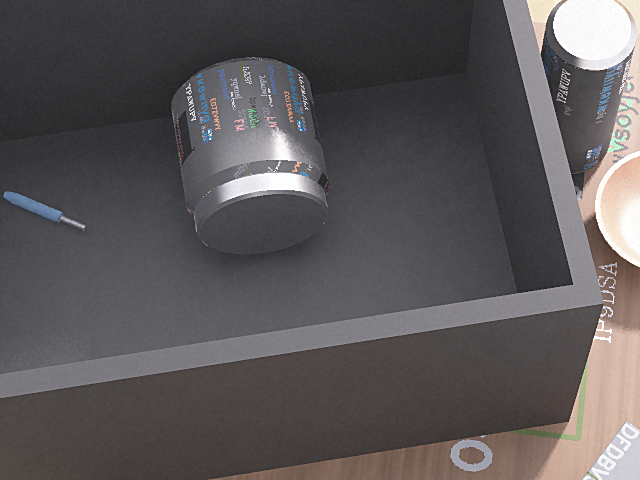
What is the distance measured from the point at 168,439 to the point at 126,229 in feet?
0.61

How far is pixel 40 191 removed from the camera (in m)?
1.24

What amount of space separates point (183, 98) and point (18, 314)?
0.17 metres

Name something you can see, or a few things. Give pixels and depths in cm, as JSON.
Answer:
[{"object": "can", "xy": [587, 73], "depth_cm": 112.9}]

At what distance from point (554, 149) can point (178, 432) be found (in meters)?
0.26

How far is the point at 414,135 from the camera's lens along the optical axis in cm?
125.2

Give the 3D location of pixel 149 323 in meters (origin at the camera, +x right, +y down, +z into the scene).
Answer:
(-0.104, 0.051, 1.195)

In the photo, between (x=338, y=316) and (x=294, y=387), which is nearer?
(x=294, y=387)

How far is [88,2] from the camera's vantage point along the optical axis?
3.706ft

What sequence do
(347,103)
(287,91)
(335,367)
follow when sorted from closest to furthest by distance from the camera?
(335,367), (287,91), (347,103)

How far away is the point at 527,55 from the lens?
108.2 cm

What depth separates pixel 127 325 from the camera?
47.02 inches

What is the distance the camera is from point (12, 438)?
104.5cm

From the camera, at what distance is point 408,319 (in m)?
1.01

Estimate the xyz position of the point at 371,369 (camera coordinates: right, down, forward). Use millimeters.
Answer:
(27, 69, 1043)

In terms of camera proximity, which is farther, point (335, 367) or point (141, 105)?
point (141, 105)

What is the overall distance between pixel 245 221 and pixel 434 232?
128 millimetres

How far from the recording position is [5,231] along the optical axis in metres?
1.22
